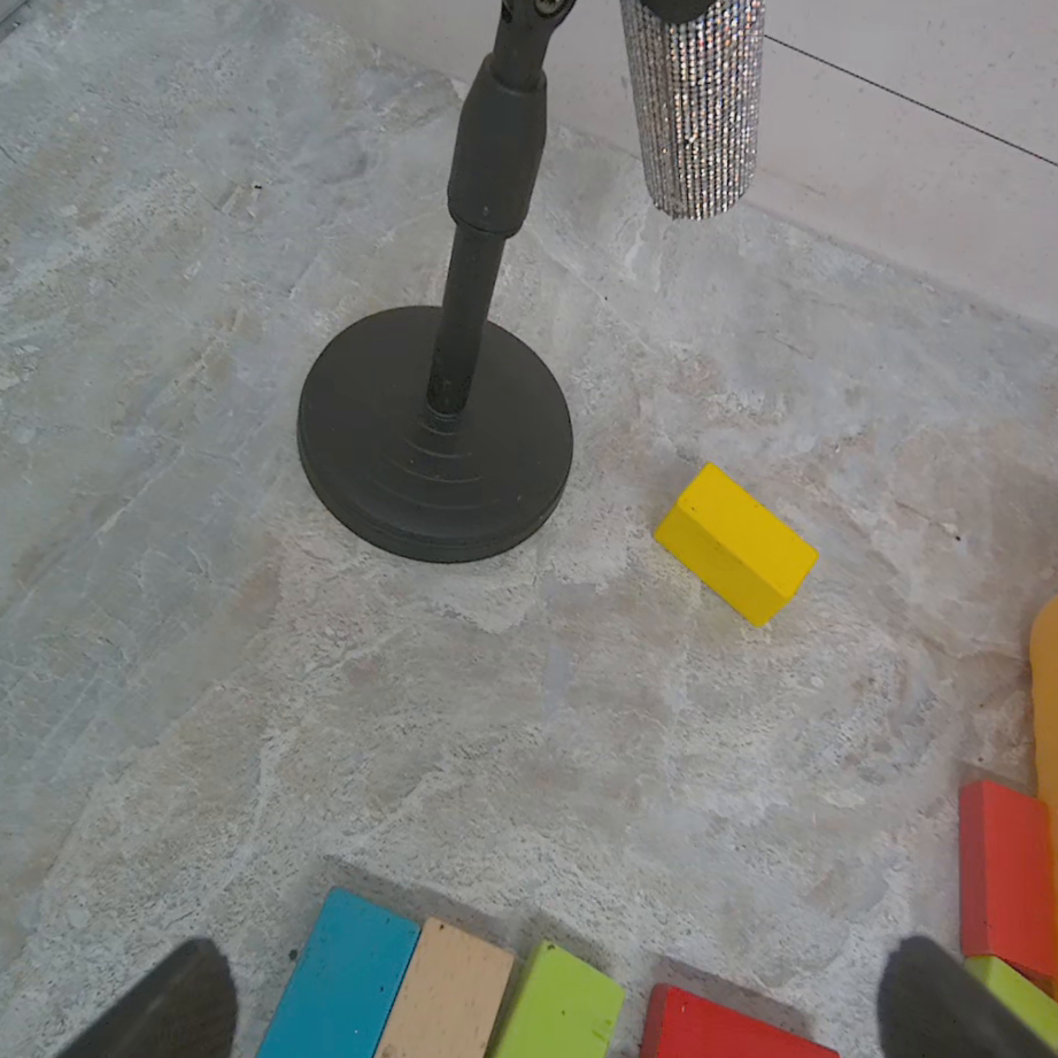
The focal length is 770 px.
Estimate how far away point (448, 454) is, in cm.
29.4
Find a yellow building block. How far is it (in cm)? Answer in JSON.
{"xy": [718, 533], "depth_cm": 29.8}
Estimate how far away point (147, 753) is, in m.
0.237
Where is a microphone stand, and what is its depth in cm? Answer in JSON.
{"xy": [434, 461], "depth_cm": 29.1}
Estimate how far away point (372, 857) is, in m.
0.240
